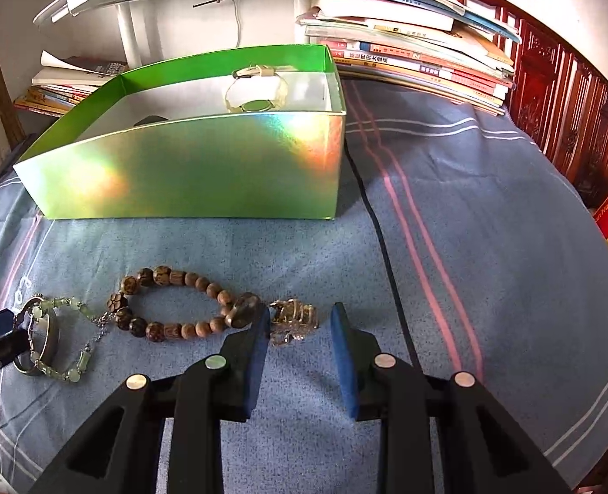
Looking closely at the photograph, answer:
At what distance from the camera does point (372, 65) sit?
11.95 inches

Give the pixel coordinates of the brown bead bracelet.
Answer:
[183, 304]

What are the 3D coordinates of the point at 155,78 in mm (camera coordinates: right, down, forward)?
(-188, -213, 252)

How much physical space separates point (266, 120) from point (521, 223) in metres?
0.21

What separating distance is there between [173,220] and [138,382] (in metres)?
0.13

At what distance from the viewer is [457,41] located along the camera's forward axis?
230 mm

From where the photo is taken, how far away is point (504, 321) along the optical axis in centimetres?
12.1

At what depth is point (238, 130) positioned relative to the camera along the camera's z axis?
0.12 metres

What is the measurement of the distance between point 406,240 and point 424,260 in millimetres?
18

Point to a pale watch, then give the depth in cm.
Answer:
(257,90), 23.7 cm

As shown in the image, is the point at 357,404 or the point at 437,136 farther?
the point at 437,136

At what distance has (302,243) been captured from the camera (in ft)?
0.52

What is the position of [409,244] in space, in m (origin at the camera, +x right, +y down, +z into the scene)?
(0.065, -0.002, 0.158)

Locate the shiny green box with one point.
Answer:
(200, 169)

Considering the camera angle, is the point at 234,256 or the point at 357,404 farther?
the point at 234,256

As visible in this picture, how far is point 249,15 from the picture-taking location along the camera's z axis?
1.253 ft

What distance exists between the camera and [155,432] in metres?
0.06

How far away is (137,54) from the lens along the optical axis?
35.5 cm

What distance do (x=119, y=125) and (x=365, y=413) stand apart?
383mm

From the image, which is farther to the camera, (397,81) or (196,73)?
(397,81)
